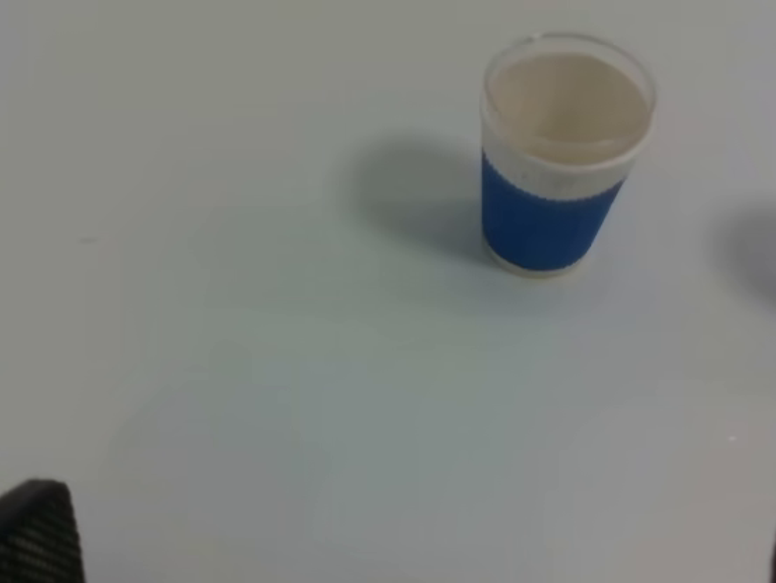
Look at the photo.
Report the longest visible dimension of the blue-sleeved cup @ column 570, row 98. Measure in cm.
Maybe 10.7 centimeters.
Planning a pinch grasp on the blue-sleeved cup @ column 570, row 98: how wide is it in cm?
Somewhere near 6.1 centimeters.
